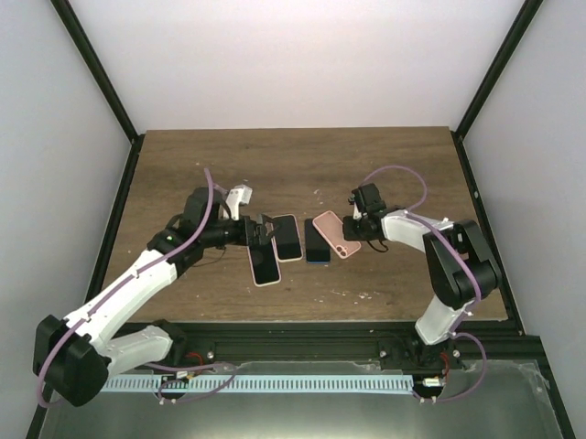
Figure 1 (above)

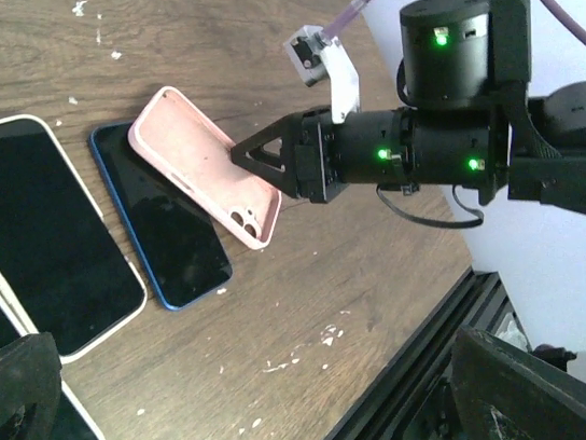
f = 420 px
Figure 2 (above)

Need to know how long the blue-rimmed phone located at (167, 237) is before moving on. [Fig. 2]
147 mm.
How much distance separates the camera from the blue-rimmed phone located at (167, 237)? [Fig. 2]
319 mm.
